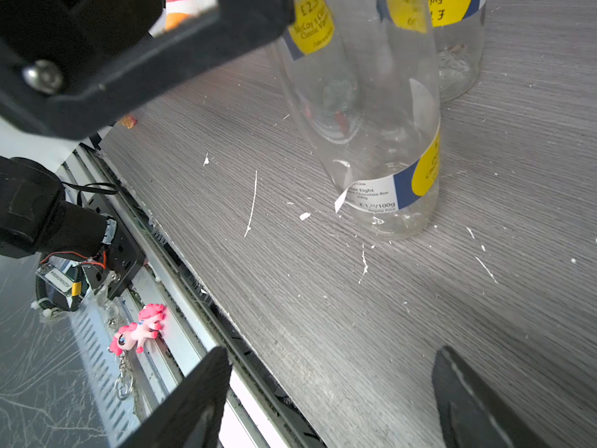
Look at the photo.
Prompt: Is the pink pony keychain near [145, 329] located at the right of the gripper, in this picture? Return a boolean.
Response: False

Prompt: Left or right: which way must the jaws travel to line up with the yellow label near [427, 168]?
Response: Right

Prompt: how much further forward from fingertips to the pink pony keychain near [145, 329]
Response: 135 mm

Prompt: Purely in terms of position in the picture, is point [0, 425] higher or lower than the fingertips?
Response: Lower

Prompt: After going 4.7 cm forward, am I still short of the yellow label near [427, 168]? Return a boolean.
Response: True

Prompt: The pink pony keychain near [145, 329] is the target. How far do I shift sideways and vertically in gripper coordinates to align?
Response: Left: 194 mm; down: 150 mm

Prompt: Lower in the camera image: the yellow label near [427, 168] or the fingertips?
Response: The fingertips

